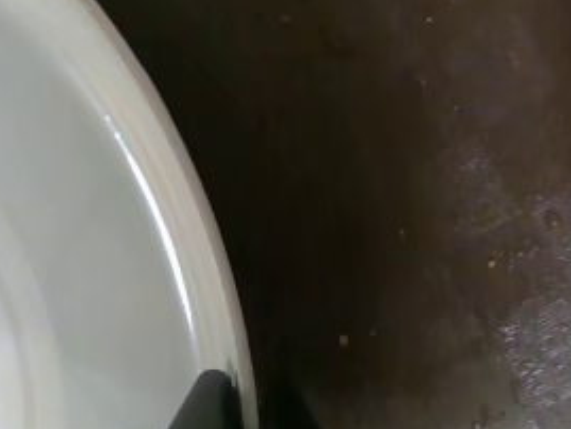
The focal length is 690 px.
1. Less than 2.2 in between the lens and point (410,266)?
No
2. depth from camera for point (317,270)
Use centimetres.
Approx. 10.4 cm
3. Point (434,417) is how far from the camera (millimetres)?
Approx. 105 mm
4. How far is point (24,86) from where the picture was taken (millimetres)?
Approx. 103 mm
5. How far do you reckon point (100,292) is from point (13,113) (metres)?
Approx. 0.031 m
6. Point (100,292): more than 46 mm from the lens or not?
Yes
